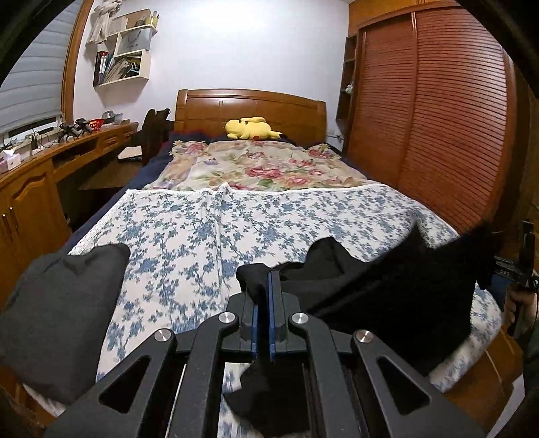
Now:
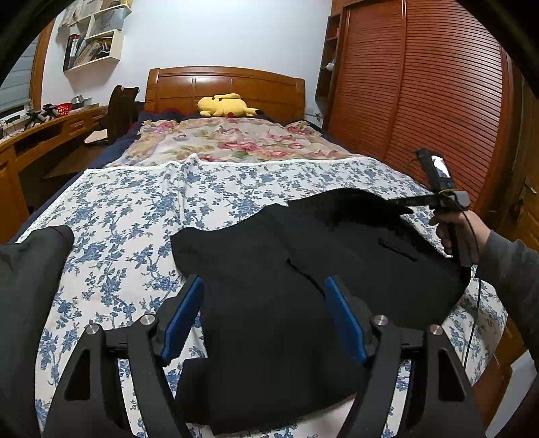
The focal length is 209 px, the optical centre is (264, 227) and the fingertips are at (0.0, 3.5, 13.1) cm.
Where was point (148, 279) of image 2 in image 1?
[196, 288]
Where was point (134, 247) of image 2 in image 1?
[183, 264]
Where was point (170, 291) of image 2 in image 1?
[213, 296]
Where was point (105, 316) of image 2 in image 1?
[163, 313]
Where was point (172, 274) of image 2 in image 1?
[215, 285]
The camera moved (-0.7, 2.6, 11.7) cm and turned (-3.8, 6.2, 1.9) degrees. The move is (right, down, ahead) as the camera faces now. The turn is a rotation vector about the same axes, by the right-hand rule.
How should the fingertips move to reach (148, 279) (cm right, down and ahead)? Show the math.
In image 1: (196, 288)
Lens distortion: too large to triangulate
Depth: about 24.8 cm
Right of the camera: about -15.9 cm
Down from the camera: about 7.1 cm
From the fingertips = (right, down, depth) - fingertips = (-15.9, 7.1, 24.8) - (0.0, 3.5, 13.1) = (-15.9, 3.6, 11.7) cm
Is that point where the fingertips would close? no
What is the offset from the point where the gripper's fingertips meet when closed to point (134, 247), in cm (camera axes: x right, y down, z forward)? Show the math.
In image 1: (183, 264)
Lens distortion: too large to triangulate
Depth: about 28.9 cm
Right of the camera: about -20.9 cm
Down from the camera: about 3.2 cm
From the fingertips = (right, down, depth) - fingertips = (-20.9, 3.2, 28.9) - (0.0, 3.5, 13.1) = (-20.9, -0.3, 15.8) cm
Is that point where the fingertips would close? no
